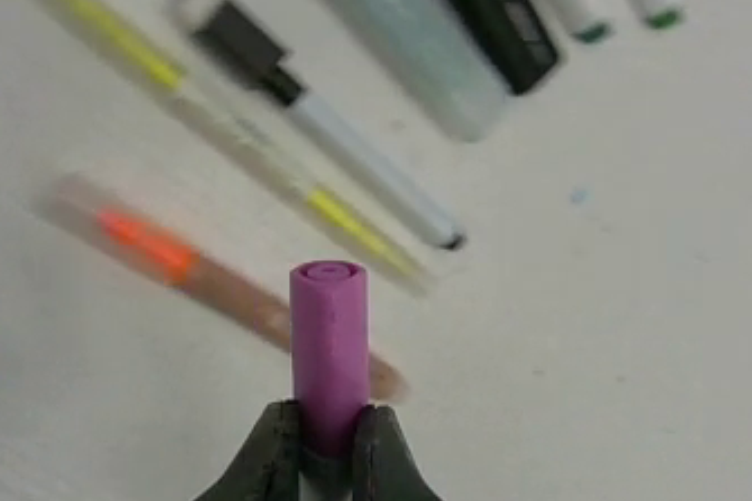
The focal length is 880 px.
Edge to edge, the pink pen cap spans 1.2 centimetres.
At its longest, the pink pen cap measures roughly 3.2 centimetres.
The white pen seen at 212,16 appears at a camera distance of 23.4 centimetres.
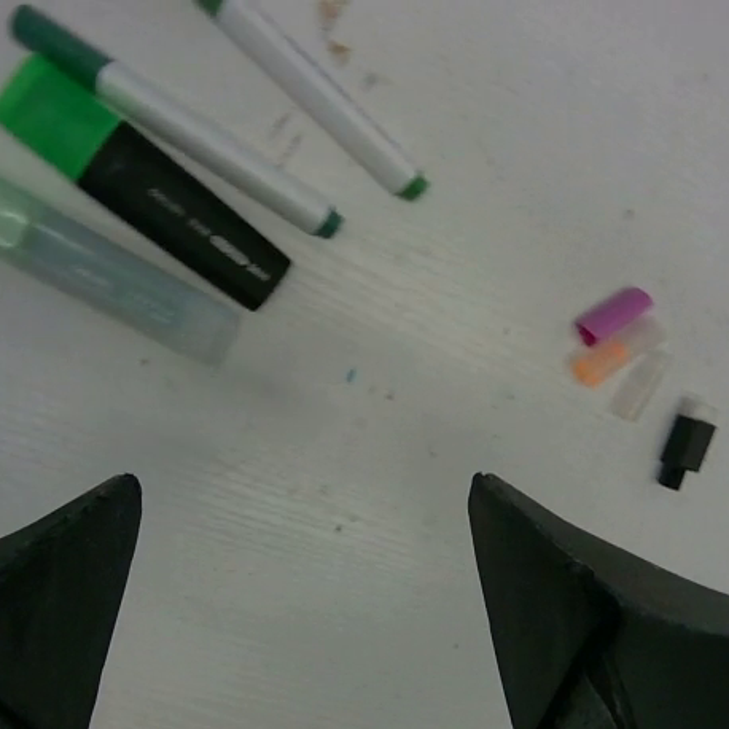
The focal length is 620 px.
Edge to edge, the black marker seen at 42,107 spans 2.5 centimetres.
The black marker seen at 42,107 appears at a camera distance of 19.1 centimetres.
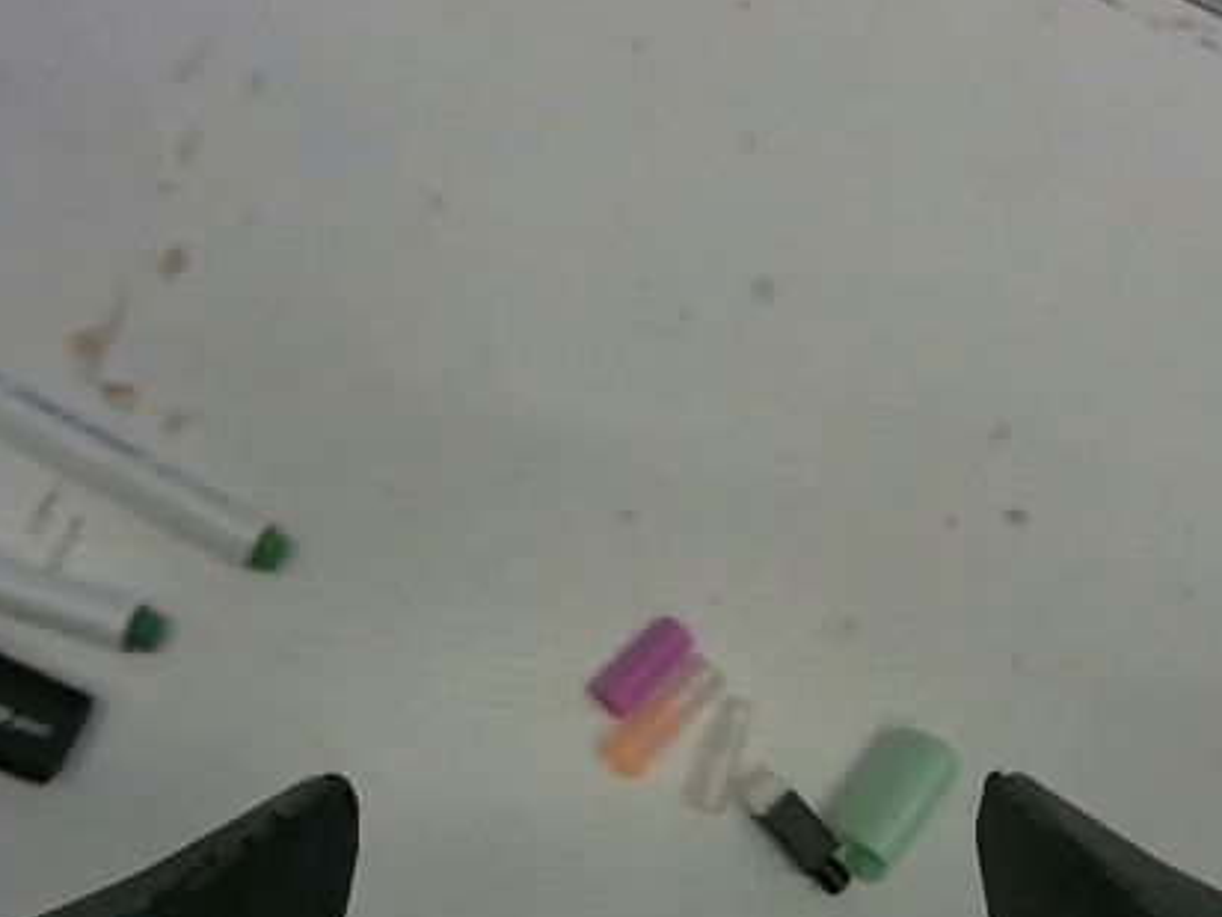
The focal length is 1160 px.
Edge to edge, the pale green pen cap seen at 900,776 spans 2.7 centimetres.
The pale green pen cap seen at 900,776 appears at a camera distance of 33.7 centimetres.
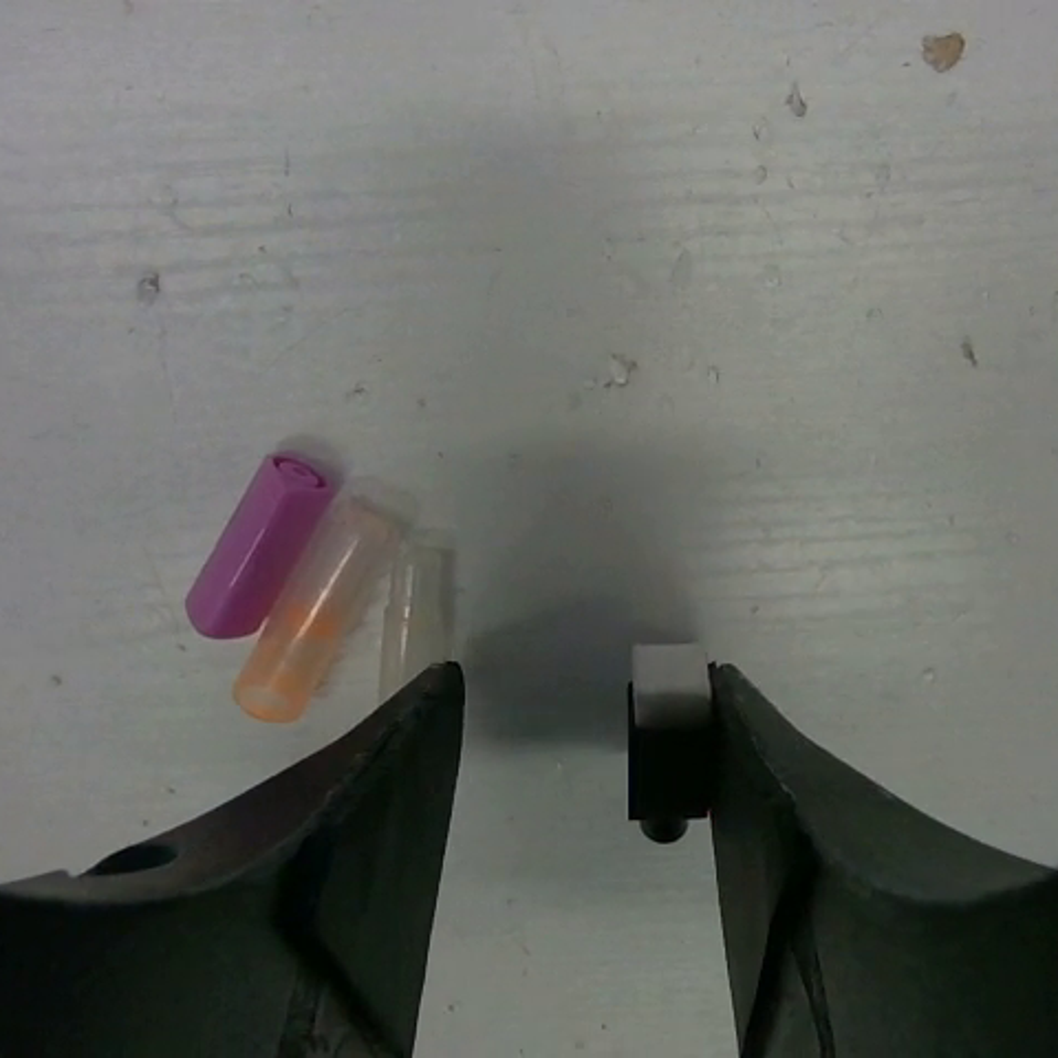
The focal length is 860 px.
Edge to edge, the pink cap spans 1.2 centimetres.
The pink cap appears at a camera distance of 13.6 centimetres.
